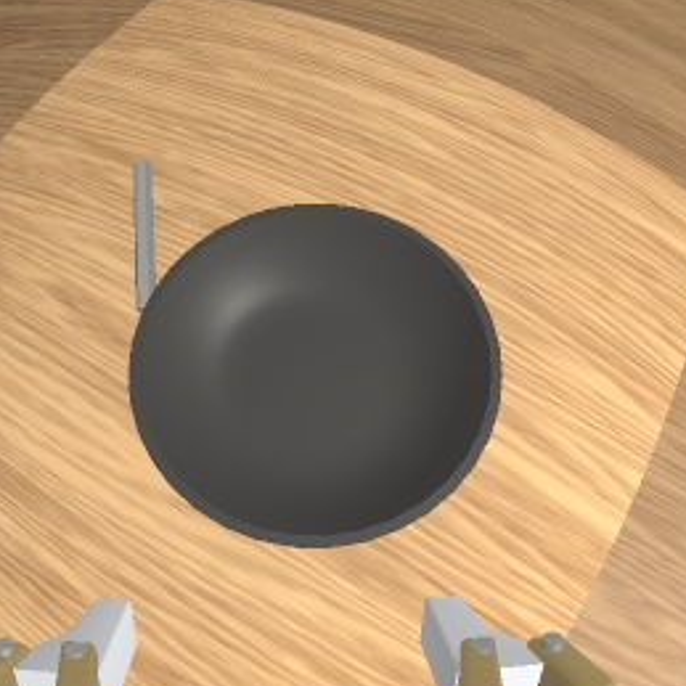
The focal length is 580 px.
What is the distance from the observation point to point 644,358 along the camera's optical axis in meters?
0.178

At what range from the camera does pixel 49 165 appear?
209 millimetres

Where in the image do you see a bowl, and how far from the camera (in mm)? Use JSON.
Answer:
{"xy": [316, 374], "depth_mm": 167}

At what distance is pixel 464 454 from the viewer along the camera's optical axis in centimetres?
13.9

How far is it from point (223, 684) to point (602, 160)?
23.1cm

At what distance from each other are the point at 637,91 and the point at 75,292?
25.9 centimetres

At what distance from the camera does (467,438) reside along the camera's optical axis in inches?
5.64

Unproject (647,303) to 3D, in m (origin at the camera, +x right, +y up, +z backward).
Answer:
(0.107, 0.019, -0.187)

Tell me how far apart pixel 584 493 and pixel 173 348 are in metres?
0.126

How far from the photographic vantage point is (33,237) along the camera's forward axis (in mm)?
194

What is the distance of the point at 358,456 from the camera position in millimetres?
157

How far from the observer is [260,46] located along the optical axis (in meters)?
0.237

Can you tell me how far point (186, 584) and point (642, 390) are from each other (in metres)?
0.154

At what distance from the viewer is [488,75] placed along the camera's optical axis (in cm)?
23.5

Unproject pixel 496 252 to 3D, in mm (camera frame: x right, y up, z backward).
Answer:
(52, 32, -192)
